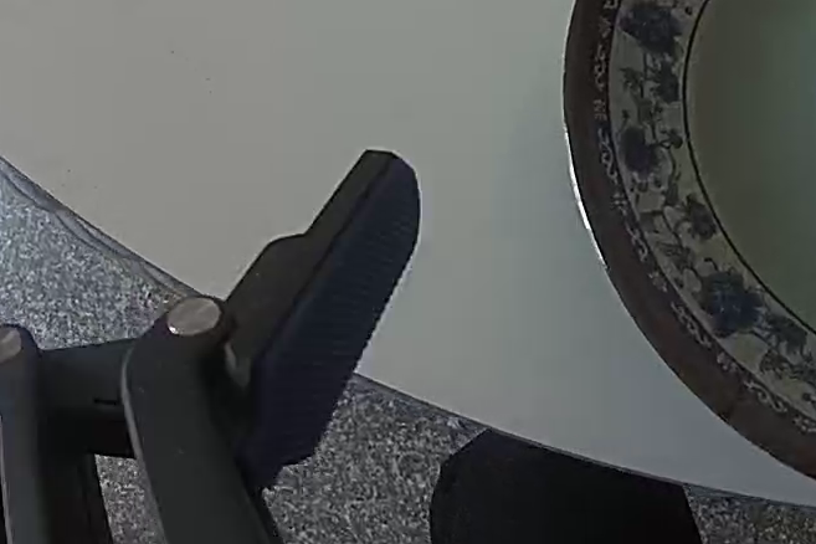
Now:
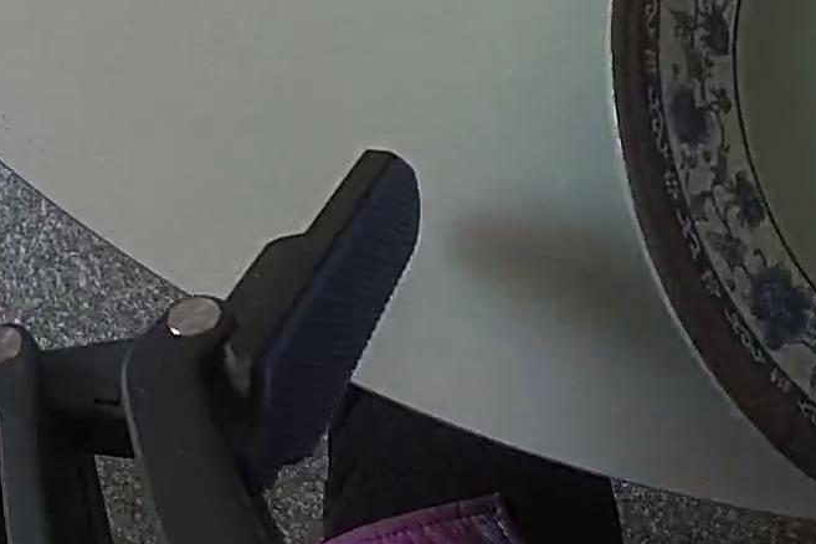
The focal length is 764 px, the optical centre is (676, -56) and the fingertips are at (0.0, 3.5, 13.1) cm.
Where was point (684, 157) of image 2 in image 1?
[633, 182]
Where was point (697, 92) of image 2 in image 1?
[647, 132]
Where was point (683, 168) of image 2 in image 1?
[633, 191]
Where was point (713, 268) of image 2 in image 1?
[661, 270]
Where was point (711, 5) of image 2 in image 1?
[659, 62]
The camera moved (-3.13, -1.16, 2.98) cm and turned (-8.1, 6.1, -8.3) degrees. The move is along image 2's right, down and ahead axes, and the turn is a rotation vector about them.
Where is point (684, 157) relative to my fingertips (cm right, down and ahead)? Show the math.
In image 1: (633, 182)
Lens distortion: small
Corrected for the turn = (633, 182) rotated by (8.1, -6.1, 8.3) degrees = (528, 56)
Parallax in x = 528 - 684 = -156 px
Pixels from centre = 528 - 676 = -148 px
Depth = (focal length * move right - pixels from centre * move ahead) / parallax = (764 * (-3.13) - (-148) * 2.98) / (-156) = (-2391.32 - (-441.04)) / (-156) = -1950.28 / (-156) = 12.5 cm
Right of the camera = (x - centre x) * depth / focal length = (684 - 676) * 12.5 / 764 = 0.1 cm
Down from the camera = (y - centre y) * depth / focal length = (157 - (-56)) * 12.5 / 764 = 3.5 cm
From the fingertips = (right, down, depth) - fingertips = (0.1, 3.5, 12.5) - (0.0, 3.5, 13.1) = (0.1, 0.0, -0.6) cm
Would the fingertips close on that exact spot? yes
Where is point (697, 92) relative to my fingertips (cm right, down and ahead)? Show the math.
In image 1: (647, 132)
Lens distortion: small
Corrected for the turn = (647, 132) rotated by (8.1, -6.1, 8.3) degrees = (548, 10)
Parallax in x = 548 - 697 = -149 px
Pixels from centre = 548 - 676 = -128 px
Depth = (focal length * move right - pixels from centre * move ahead) / parallax = (764 * (-3.13) - (-128) * 2.98) / (-149) = (-2391.32 - (-381.44)) / (-149) = -2009.88 / (-149) = 13.5 cm
Right of the camera = (x - centre x) * depth / focal length = (697 - 676) * 13.5 / 764 = 0.4 cm
Down from the camera = (y - centre y) * depth / focal length = (92 - (-56)) * 13.5 / 764 = 2.6 cm
From the fingertips = (right, down, depth) - fingertips = (0.4, 2.6, 13.5) - (0.0, 3.5, 13.1) = (0.4, -0.9, 0.4) cm
Would the fingertips close on that exact spot? maybe
